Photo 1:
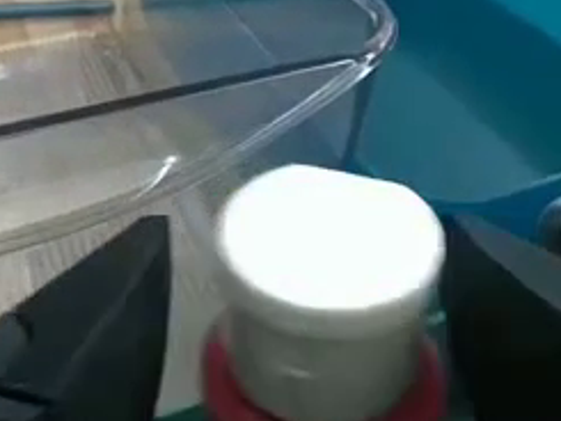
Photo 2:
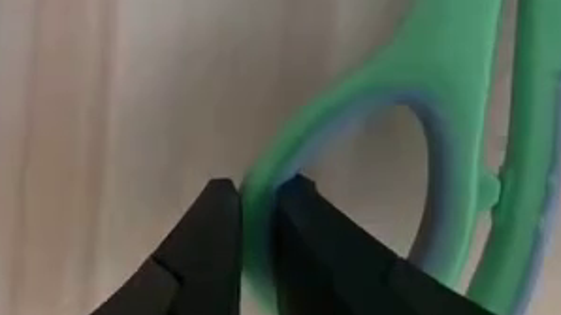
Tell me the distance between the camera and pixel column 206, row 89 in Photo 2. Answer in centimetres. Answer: 12.4
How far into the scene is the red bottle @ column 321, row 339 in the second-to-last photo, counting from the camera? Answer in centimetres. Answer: 8.3
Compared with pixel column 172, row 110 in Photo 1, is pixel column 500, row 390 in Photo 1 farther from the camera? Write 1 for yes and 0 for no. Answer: 0
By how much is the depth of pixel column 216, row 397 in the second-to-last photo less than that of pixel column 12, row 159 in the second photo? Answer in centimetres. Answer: 2.5
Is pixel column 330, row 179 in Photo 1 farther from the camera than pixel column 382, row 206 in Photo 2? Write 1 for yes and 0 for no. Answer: 0
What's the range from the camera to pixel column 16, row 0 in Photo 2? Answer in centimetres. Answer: 11.7
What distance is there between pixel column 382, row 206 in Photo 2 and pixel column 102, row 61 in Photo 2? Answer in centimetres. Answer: 6.4
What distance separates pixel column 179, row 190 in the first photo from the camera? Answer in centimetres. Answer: 11.2
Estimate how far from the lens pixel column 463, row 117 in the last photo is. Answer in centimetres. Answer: 10.2
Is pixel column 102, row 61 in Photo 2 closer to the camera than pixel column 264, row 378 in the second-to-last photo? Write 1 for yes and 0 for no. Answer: 0
